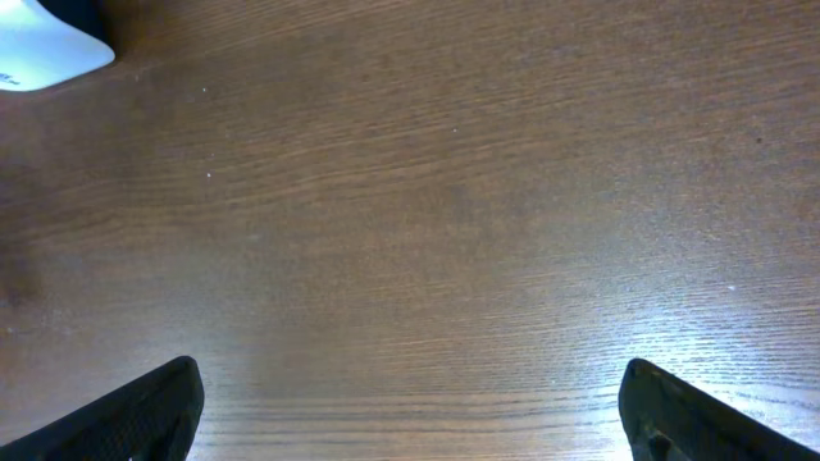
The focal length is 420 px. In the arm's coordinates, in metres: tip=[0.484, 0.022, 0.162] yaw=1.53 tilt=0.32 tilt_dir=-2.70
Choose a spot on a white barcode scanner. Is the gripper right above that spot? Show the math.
White barcode scanner: at (55, 49)
Where the gripper would land: (447, 246)
Error right in the picture ≈ -0.228 m
Error up in the picture ≈ 0.116 m
Picture right, in the arm's axes = (cos(yaw), sin(yaw)) = (cos(1.53), sin(1.53)) = (0.041, 0.999)
Picture up, in the arm's axes = (-sin(yaw), cos(yaw)) = (-0.999, 0.041)
Move = error right × picture right + error up × picture up = -0.228 × (0.041, 0.999) + 0.116 × (-0.999, 0.041) = (-0.125, -0.223) m
Target = tip + move = (0.484, 0.022) + (-0.125, -0.223) = (0.359, -0.201) m
Length of the move = √((-0.125)² + (-0.223)²) = 0.256 m
Lined up (within 0.02 m)? 0.256 ≥ 0.02, so no
